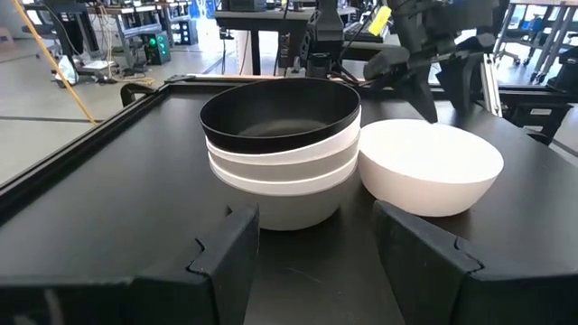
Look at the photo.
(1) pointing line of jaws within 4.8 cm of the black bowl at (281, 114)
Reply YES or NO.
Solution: YES
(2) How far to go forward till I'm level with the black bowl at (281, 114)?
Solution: ~0.283 m
